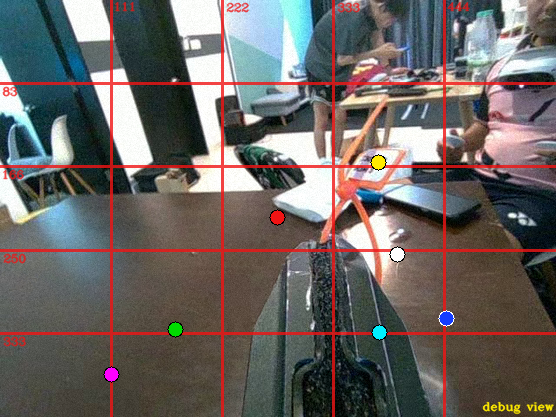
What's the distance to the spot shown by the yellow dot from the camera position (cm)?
10.3
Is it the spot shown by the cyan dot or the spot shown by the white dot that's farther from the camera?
spot shown by the white dot
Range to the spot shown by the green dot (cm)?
42.6
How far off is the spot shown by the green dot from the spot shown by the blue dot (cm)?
30.9
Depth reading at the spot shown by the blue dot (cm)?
37.0
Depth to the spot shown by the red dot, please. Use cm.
65.4
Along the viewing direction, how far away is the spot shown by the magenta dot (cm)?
37.8
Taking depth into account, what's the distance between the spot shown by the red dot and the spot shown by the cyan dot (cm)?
58.5
